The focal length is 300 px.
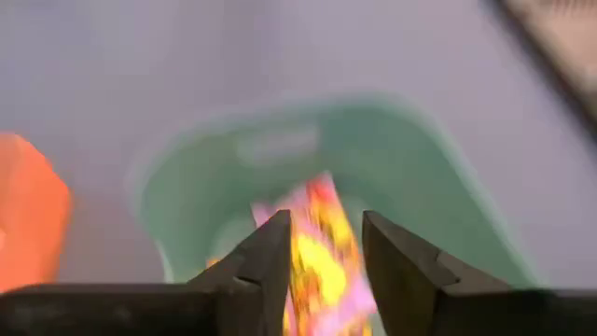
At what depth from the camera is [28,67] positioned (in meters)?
0.33

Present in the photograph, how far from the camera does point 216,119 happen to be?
0.32 m

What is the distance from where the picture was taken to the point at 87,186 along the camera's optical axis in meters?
0.27

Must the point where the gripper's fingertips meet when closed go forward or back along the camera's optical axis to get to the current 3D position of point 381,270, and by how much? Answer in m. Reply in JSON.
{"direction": "back", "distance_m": 0.024}

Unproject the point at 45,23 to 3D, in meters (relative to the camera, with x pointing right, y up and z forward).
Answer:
(-0.309, 0.175, 0.361)

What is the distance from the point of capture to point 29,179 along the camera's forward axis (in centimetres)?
21.9

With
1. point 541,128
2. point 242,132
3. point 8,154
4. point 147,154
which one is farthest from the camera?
point 541,128

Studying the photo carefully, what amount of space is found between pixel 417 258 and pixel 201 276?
0.05 meters

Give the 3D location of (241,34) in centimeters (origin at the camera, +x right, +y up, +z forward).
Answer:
(-7.5, 16.9, 37.5)

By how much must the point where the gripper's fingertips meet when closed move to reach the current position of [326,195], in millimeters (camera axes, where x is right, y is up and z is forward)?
(11, -5, 154)

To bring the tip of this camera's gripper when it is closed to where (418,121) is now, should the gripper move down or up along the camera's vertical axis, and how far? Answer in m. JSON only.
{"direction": "up", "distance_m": 0.050}

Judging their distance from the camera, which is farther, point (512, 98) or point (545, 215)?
point (512, 98)

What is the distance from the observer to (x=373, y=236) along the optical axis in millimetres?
92

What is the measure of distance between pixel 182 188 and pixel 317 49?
0.26 m

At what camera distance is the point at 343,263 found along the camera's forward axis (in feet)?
0.77

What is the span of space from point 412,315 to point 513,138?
34.3 cm

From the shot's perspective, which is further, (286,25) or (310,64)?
(286,25)

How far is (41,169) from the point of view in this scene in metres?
0.23

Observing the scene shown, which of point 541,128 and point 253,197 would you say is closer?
point 253,197

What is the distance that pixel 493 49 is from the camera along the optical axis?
0.40 metres

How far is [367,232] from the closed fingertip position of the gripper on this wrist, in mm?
17

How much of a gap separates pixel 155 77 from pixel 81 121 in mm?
87

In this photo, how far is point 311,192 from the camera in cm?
26.5

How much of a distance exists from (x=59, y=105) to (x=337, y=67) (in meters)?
0.30

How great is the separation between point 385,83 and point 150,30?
0.29m

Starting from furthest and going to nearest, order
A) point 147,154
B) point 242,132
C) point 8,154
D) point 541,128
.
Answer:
point 541,128 → point 147,154 → point 8,154 → point 242,132

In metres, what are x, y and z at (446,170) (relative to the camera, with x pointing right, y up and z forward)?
(0.093, -0.001, 0.193)
